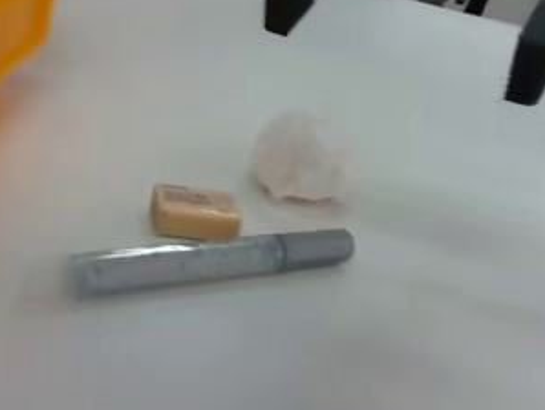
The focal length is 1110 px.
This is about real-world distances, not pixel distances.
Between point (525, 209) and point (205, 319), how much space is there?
19.3 centimetres

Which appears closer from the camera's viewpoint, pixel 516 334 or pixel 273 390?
pixel 273 390

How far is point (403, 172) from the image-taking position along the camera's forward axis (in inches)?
20.13

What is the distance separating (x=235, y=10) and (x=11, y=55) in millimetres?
236

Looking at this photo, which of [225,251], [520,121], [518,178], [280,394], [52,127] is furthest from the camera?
[520,121]

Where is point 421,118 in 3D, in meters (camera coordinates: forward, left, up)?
(0.576, -0.076, 0.044)

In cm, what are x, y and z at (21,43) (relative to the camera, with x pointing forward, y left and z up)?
(45.7, 10.5, 6.8)

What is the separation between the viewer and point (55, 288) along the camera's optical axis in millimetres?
366

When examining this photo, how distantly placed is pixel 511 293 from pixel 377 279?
0.175 ft

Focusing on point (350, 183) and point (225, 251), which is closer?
point (225, 251)

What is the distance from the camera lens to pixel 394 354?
37.8cm

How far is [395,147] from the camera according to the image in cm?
53.5

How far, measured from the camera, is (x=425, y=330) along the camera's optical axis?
0.396 meters

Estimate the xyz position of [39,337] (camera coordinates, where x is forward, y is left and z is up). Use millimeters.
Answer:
(340, 72, -41)

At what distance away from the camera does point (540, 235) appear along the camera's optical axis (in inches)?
19.09

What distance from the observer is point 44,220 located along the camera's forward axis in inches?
15.85

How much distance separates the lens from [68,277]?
14.69 inches

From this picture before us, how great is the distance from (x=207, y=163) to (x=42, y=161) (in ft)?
0.236

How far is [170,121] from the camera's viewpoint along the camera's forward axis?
19.86 inches

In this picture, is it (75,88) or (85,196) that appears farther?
(75,88)

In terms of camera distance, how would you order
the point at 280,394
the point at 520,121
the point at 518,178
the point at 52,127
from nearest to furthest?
1. the point at 280,394
2. the point at 52,127
3. the point at 518,178
4. the point at 520,121

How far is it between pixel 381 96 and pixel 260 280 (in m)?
0.218
